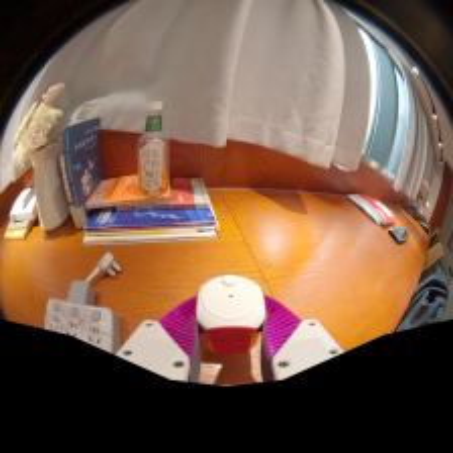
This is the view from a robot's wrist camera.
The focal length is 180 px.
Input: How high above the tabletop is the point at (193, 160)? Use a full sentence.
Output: Measured up from the tabletop, the point at (193, 160) is at 9.0 cm.
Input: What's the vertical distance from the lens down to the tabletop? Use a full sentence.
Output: The camera is 24.0 cm above the tabletop.
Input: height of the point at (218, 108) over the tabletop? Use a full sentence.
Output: Measured up from the tabletop, the point at (218, 108) is at 24.4 cm.
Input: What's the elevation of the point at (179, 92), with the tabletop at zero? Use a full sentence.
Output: Relative to the tabletop, the height of the point at (179, 92) is 28.0 cm.
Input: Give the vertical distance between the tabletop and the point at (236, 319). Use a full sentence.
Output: Relative to the tabletop, the height of the point at (236, 319) is 13.3 cm.
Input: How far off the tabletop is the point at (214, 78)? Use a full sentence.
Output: Measured up from the tabletop, the point at (214, 78) is at 31.1 cm.
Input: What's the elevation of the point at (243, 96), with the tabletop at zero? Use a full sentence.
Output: Relative to the tabletop, the height of the point at (243, 96) is 29.3 cm.
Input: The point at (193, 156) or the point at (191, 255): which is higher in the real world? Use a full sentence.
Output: The one that's higher is the point at (193, 156).
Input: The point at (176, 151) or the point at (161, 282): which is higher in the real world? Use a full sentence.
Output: Of the point at (176, 151) and the point at (161, 282), the point at (176, 151) is higher.
